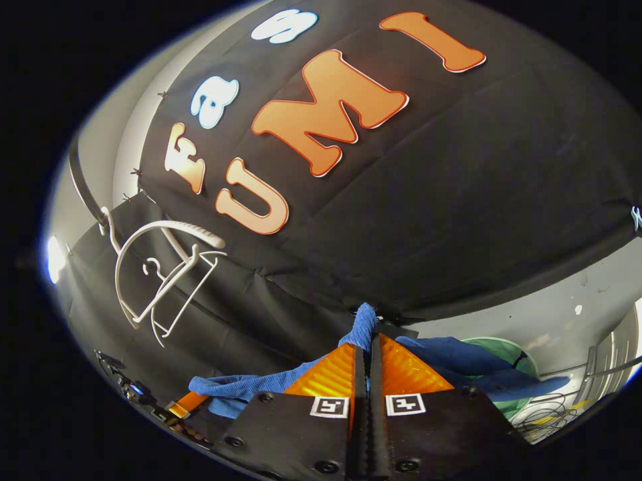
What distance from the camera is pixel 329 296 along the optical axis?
1080 mm

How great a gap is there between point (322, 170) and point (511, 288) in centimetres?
104.6

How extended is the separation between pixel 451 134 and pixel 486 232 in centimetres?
40.5

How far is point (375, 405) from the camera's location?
0.060m

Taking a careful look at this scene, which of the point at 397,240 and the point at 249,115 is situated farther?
the point at 397,240

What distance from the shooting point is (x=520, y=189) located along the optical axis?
426mm

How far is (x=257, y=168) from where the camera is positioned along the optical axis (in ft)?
2.243

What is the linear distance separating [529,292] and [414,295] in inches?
25.05

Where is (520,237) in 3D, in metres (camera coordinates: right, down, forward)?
(0.709, -0.020, 0.528)

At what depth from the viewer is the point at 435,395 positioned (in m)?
0.053

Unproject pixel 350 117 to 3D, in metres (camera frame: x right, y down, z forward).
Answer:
(0.062, -0.383, 0.500)

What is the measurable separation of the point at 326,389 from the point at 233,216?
86.1cm

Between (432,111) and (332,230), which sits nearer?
(432,111)

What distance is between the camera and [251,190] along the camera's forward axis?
2.396ft

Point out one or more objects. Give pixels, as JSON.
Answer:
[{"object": "green laundry hamper", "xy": [521, 347]}, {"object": "blue garment", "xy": [247, 383]}]

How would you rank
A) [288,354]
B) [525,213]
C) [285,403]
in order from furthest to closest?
[288,354] > [525,213] > [285,403]

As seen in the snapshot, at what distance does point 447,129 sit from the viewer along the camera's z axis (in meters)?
0.427

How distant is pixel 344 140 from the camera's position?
0.550 meters
